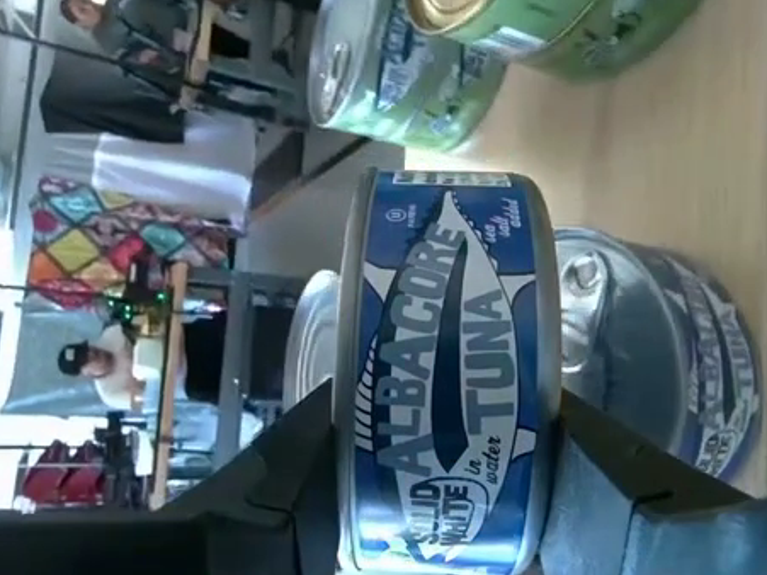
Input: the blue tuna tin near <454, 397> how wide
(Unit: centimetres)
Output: Something like 3.3 centimetres.
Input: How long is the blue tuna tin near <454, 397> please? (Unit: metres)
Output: I'd put the blue tuna tin near <454, 397> at 0.066 metres.
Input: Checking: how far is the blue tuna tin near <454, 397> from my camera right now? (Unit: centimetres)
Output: 8.0 centimetres from the camera.
